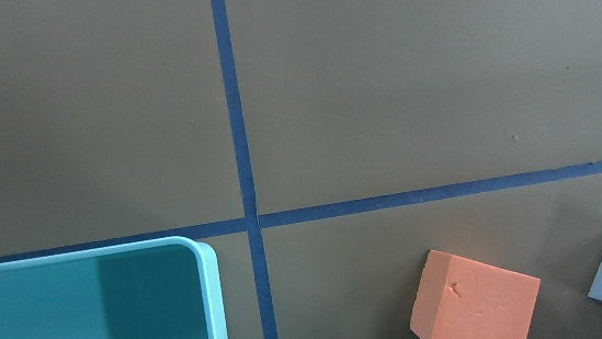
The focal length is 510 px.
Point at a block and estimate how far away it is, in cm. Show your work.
Pixel: (474, 307)
Edge pixels: (417, 295), (530, 323)
Size in the image = √((530 − 417)² + (323 − 295)²) = 116 px
Real size ≈ 7.8 cm
Depth = focal length × real size / size in the image = 510 × 7.8 / 116 = 34.3 cm
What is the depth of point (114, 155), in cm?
35.8
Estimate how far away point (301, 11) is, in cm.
37.6
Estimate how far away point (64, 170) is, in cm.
35.3
